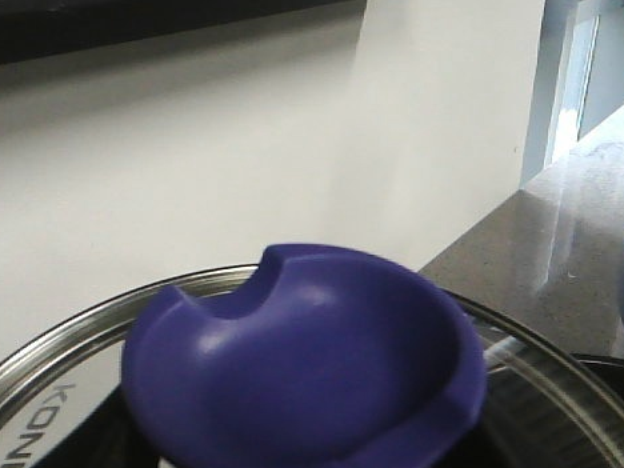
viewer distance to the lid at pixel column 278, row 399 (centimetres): 11.3
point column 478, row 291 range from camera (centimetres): 64.7
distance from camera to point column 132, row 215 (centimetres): 35.9
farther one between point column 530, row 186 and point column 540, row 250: point column 530, row 186
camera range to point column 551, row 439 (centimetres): 10.1
